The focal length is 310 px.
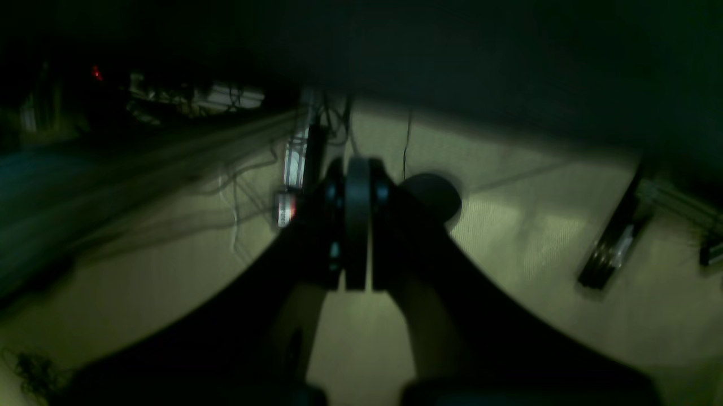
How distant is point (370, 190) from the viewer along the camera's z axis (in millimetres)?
95
